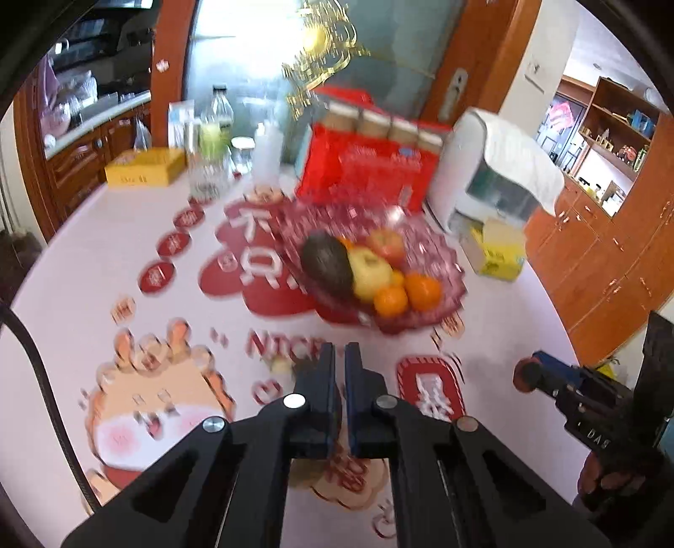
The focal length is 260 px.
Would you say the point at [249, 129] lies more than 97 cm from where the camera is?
no
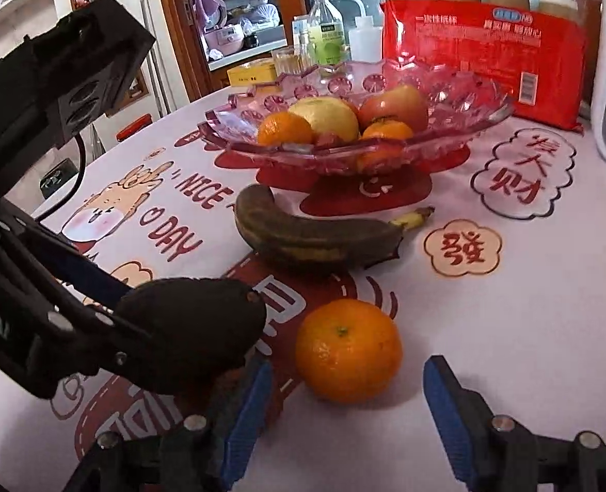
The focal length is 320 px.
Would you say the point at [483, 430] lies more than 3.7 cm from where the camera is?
yes
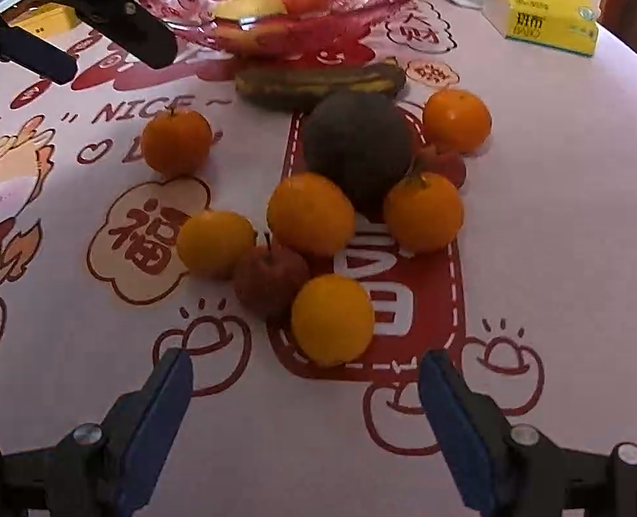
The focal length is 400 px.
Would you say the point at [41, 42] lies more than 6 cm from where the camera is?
yes
